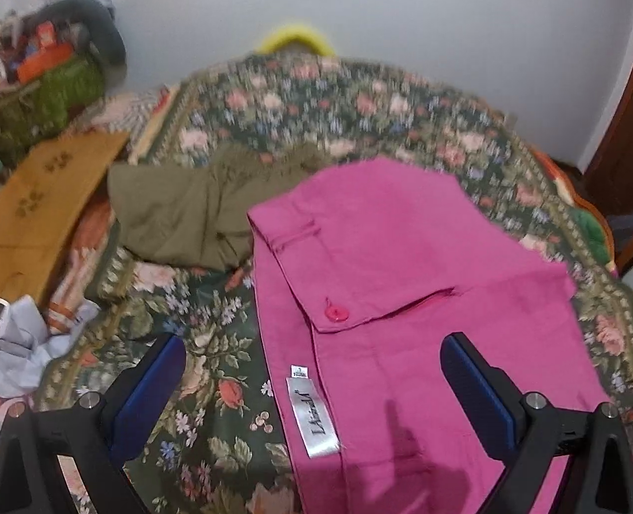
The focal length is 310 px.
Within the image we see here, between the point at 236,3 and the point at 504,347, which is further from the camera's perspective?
the point at 236,3

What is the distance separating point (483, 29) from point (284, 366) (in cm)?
167.3

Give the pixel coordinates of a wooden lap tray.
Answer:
[32, 216]

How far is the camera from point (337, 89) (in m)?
0.58

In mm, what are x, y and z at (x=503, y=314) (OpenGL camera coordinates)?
(172, -54, -240)

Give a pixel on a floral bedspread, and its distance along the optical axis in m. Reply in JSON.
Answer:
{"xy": [211, 425], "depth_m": 0.160}

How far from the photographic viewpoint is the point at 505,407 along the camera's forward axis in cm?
6.5

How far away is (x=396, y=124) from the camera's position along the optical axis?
0.55 m

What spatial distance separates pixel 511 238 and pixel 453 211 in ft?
0.30

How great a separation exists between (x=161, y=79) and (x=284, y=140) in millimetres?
1191

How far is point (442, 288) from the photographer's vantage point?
244 mm

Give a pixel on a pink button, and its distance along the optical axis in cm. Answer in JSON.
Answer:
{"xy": [337, 312], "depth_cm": 22.2}

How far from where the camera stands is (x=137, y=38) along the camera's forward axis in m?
0.99

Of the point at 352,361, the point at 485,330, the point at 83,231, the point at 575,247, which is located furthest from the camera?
the point at 83,231

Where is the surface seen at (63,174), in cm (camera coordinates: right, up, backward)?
(-51.7, 16.5, -44.9)

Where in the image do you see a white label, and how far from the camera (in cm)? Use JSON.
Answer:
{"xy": [311, 416], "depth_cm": 15.9}

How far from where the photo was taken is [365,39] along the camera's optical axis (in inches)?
44.30

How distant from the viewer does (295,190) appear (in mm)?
322

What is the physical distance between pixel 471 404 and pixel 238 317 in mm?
180

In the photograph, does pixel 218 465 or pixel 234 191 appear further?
pixel 234 191

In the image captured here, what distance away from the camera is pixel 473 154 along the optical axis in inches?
18.85
